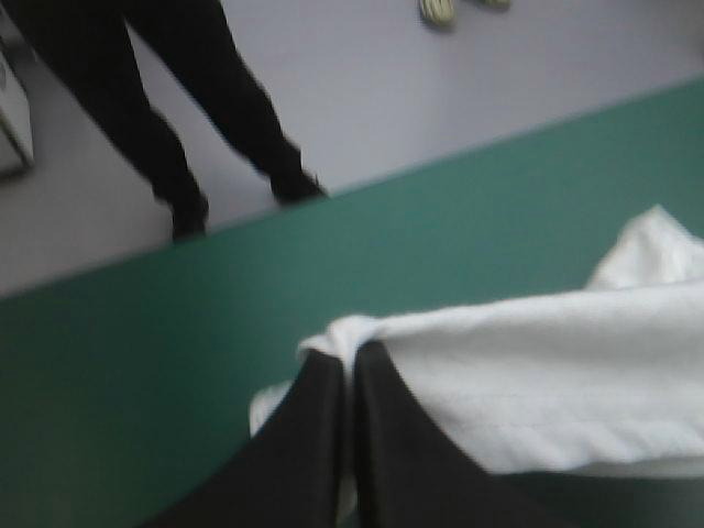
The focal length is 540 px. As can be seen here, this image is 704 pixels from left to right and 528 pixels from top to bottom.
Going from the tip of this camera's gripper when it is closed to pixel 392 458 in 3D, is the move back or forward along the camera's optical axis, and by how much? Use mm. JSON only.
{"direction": "back", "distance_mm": 46}

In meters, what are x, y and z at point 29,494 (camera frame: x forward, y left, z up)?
(0.484, 0.281, -0.227)

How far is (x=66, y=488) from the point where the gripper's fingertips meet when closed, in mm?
482

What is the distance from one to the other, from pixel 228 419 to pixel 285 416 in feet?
1.509

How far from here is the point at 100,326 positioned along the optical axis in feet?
1.932

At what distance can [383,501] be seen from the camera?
0.208ft

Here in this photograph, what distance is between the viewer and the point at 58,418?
526mm

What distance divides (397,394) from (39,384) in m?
0.571

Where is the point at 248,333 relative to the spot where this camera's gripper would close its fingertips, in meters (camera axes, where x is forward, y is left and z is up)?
(0.445, 0.105, -0.069)

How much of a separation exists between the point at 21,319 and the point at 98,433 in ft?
0.589

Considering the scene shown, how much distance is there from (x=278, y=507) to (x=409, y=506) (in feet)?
0.048

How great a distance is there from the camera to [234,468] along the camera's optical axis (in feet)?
0.236

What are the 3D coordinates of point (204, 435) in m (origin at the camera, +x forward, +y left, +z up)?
(0.504, 0.132, -0.183)

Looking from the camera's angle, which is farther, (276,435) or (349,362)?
(349,362)

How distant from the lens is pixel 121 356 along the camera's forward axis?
0.563m

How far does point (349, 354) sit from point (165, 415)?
0.468 metres

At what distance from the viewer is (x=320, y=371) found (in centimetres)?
10.0

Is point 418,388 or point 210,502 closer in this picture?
point 210,502

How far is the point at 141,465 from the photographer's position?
491 millimetres

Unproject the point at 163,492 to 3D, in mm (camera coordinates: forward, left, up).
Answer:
(476, 159, -221)

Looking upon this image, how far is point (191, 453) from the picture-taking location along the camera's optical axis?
494 mm

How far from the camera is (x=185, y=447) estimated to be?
0.498 meters

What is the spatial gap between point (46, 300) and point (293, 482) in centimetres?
64.3

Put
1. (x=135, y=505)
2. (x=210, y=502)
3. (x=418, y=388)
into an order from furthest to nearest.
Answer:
(x=135, y=505), (x=418, y=388), (x=210, y=502)

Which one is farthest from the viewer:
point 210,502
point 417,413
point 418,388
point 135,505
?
point 135,505

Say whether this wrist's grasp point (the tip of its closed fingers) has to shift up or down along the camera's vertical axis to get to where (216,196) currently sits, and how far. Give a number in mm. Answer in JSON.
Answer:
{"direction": "up", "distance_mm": 151}

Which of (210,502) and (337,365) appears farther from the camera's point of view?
(337,365)
